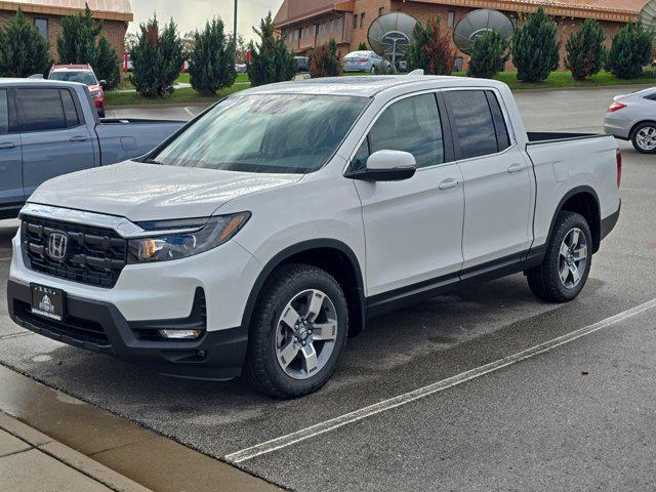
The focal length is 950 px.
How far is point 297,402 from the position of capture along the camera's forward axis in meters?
5.48

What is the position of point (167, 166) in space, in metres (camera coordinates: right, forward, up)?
(-1.04, 6.18, 0.52)

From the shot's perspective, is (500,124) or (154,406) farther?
(500,124)

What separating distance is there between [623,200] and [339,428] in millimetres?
10293

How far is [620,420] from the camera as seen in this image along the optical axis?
17.1 feet

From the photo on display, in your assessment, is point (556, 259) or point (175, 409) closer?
point (175, 409)

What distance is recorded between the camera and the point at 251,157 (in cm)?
602

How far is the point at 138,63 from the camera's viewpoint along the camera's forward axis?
37.8 meters

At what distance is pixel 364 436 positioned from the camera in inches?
196

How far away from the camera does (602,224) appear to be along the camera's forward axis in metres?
8.19

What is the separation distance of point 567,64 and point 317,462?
41733 mm

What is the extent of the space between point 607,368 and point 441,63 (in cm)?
3636

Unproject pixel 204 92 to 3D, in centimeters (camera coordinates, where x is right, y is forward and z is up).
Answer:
(-514, 3966, 638)

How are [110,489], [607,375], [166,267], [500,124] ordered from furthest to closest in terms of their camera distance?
[500,124], [607,375], [166,267], [110,489]

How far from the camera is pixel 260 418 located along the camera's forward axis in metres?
5.22

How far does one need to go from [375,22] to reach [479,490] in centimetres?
3901

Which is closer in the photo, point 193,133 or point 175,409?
point 175,409

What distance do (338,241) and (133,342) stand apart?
1334mm

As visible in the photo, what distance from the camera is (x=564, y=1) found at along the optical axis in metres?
63.9

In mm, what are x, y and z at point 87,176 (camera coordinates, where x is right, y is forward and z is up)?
(-1505, 5965, 433)

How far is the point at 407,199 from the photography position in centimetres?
607

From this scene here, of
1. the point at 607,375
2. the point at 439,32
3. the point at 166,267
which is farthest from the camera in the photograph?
the point at 439,32

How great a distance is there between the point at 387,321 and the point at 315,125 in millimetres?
1928
